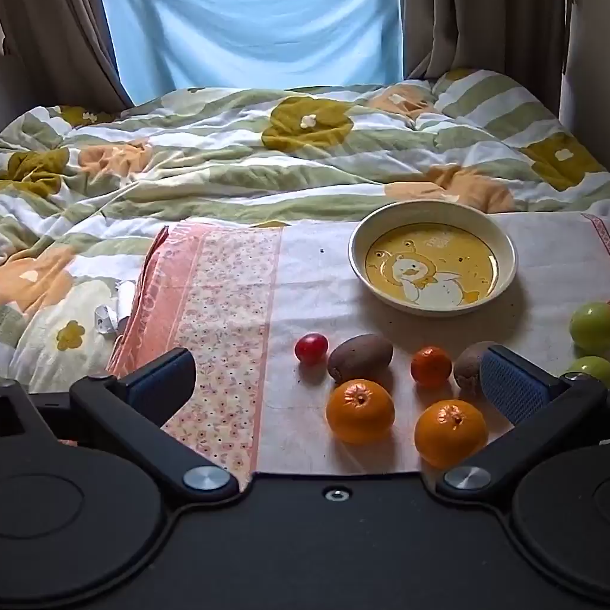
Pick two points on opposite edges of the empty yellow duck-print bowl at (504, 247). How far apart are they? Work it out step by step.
Real size ≈ 19.9 cm
Edge pixels: (349, 258), (515, 258)
Apparent size = 515 - 349 = 166 px
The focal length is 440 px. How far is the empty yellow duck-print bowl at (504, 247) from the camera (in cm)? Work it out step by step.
Depth = focal length * real size / apparent size = 440 * 19.9 / 166 = 52.7 cm
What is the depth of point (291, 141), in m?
1.142
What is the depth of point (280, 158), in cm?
109.9
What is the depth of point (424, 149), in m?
1.057
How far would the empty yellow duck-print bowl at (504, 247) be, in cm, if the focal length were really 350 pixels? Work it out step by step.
Depth = focal length * real size / apparent size = 350 * 19.9 / 166 = 42.0 cm
